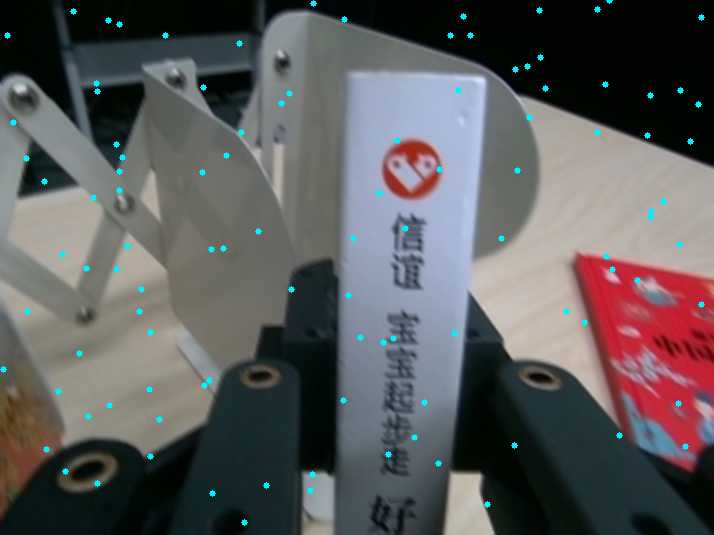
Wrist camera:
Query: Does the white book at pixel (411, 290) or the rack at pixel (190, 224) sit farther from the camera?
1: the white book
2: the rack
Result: 2
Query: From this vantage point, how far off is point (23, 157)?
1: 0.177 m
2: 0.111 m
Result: 1
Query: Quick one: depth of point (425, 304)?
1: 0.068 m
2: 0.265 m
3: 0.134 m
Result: 1
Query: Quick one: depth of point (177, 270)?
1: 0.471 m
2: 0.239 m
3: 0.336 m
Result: 2
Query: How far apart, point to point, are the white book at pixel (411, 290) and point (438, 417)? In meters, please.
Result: 0.021 m
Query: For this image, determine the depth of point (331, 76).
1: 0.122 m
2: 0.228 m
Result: 2
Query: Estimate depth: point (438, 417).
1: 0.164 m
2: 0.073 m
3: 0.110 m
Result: 2
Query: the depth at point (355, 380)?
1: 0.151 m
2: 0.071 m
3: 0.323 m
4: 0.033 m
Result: 2
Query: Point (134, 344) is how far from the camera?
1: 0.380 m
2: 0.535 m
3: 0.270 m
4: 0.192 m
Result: 3
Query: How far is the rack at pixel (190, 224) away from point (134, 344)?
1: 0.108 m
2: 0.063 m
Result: 1
